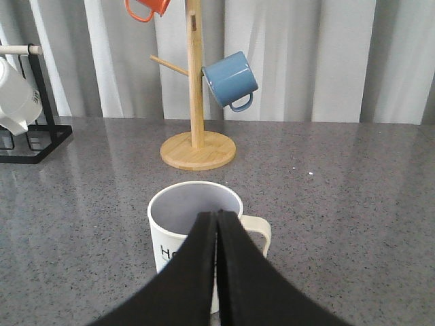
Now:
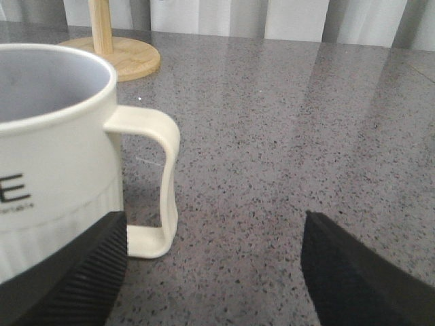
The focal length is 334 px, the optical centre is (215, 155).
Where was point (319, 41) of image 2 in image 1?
[357, 121]
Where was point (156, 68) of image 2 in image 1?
[234, 156]
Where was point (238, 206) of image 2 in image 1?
[300, 262]
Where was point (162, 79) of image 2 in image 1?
[239, 165]
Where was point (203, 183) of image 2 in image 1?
[276, 246]
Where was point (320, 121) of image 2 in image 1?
[355, 198]
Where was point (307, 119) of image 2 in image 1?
[345, 197]
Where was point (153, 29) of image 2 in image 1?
[226, 118]
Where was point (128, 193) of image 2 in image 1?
hidden
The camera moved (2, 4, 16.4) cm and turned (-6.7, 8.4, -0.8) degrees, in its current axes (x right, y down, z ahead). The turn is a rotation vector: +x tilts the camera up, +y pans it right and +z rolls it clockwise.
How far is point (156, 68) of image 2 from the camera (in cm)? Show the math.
Same point in image 1: (234, 156)
Lens distortion: small
Corrected for the turn = (234, 156) rotated by (6.7, -8.4, 0.8) degrees = (185, 117)
Disparity in y = 117 - 68 = 49 px
Pixels from centre = 117 - 155 = -38 px
Depth = (focal length * move down - pixels from centre * move ahead) / disparity = (334 * 4 - (-38) * 16.4) / 49 = (1336 - (-623.2)) / 49 = 1959.2 / 49 = 40.0 cm
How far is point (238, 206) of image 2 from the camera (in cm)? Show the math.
Same point in image 1: (300, 262)
Lens distortion: small
Corrected for the turn = (300, 262) rotated by (6.7, -8.4, 0.8) degrees = (246, 219)
Disparity in y = 219 - 206 = 13 px
Pixels from centre = 219 - 155 = 64 px
Depth = (focal length * move down - pixels from centre * move ahead) / disparity = (334 * 4 - 64 * 16.4) / 13 = (1336 - 1049.6) / 13 = 286.4 / 13 = 22.0 cm
